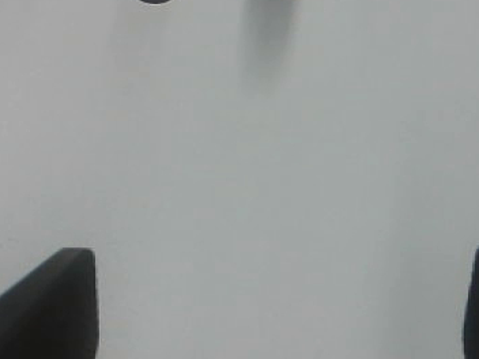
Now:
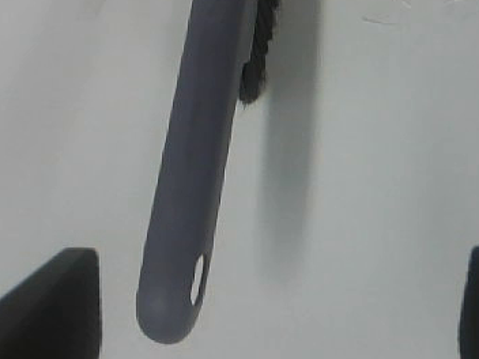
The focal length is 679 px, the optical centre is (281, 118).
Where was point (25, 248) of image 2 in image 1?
[5, 48]
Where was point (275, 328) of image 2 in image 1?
[256, 123]
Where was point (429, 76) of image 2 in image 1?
out of view
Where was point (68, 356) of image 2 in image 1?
on the gripper
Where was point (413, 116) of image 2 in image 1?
out of view
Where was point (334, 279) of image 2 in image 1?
[317, 78]
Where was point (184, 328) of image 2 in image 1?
out of view
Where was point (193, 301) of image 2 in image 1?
out of view
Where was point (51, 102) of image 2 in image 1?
out of view
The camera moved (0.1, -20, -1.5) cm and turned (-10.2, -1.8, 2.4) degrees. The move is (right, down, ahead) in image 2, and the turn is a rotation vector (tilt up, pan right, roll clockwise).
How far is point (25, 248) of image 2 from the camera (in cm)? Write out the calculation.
Match in image 1: (5, 48)
Lens distortion: small
Corrected for the turn = (5, 48) rotated by (10.2, 1.8, -2.4) degrees = (16, -64)
Disparity in y = -64 − 248 = -312 px
Pixels from centre = -64 − 118 = -182 px
Depth = (focal length × move down − pixels from centre × move ahead) ÷ disparity = (679 × (-20) − (-182) × (-1.5)) ÷ (-312) = (-13580 − 273) ÷ (-312) = -13853 ÷ (-312) = 44.4 cm
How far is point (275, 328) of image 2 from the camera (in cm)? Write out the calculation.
Match in image 1: (256, 123)
Lens distortion: small
Corrected for the turn = (256, 123) rotated by (10.2, 1.8, -2.4) degrees = (275, 2)
Disparity in y = 2 − 328 = -326 px
Pixels from centre = 2 − 118 = -116 px
Depth = (focal length × move down − pixels from centre × move ahead) ÷ disparity = (679 × (-20) − (-116) × (-1.5)) ÷ (-326) = (-13580 − 174) ÷ (-326) = -13754 ÷ (-326) = 42.2 cm
